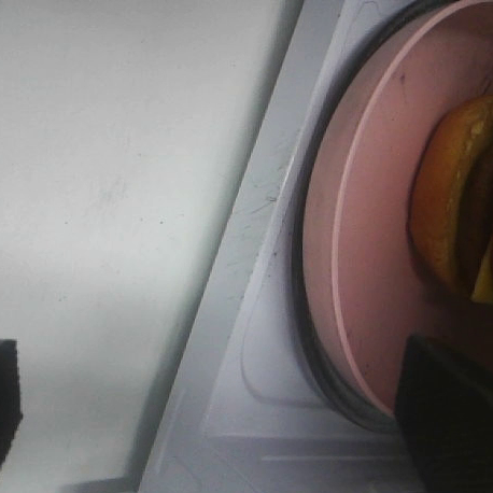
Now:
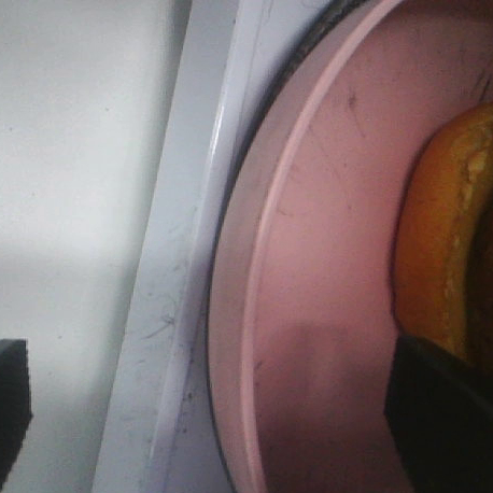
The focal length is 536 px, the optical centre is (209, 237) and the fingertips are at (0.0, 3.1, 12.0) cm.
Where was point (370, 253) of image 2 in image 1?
[398, 183]
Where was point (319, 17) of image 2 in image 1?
[389, 21]
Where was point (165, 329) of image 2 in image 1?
[268, 205]
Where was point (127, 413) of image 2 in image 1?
[232, 260]
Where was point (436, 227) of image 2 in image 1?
[446, 165]
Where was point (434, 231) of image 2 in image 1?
[445, 167]
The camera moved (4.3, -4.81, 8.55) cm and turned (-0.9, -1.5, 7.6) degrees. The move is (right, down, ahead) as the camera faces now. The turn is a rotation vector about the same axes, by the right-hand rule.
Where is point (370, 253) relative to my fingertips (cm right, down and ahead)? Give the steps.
In image 1: (398, 183)
Lens distortion: small
Without the rotation = (398, 183) rotated by (0.9, 1.5, -7.6) degrees = (405, 148)
Shift in y = 148 - 253 = -105 px
Pixels from centre = 148 - 237 = -89 px
Depth = (focal length * move down - pixels from centre * move ahead) / shift = (536 * (-4.81) - (-89) * 8.55) / (-105) = (-2578.16 - (-760.95)) / (-105) = -1817.21 / (-105) = 17.3 cm
Right of the camera = (x - centre x) * depth / focal length = (370 - 209) * 17.3 / 536 = 5.2 cm
Down from the camera = (y - centre y) * depth / focal length = (253 - 237) * 17.3 / 536 = 0.5 cm
From the fingertips = (right, down, depth) - fingertips = (5.2, 0.5, 17.3) - (0.0, 3.1, 12.0) = (5.2, -2.6, 5.3) cm
Between the fingers? no
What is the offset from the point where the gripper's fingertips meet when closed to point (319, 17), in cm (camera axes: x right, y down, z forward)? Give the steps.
In image 1: (389, 21)
Lens distortion: small
Without the rotation = (389, 21) rotated by (0.9, 1.5, -7.6) degrees = (375, -14)
Shift in x = 375 - 319 = 56 px
Pixels from centre = 375 - 209 = 166 px
Depth = (focal length * move right - pixels from centre * move ahead) / shift = (536 * 4.3 - 166 * 8.55) / 56 = (2304.8 - 1419.3) / 56 = 885.5 / 56 = 15.8 cm
Right of the camera = (x - centre x) * depth / focal length = (319 - 209) * 15.8 / 536 = 3.2 cm
Down from the camera = (y - centre y) * depth / focal length = (17 - 237) * 15.8 / 536 = -6.5 cm
From the fingertips = (right, down, depth) - fingertips = (3.2, -6.5, 15.8) - (0.0, 3.1, 12.0) = (3.2, -9.6, 3.8) cm
Between the fingers? no
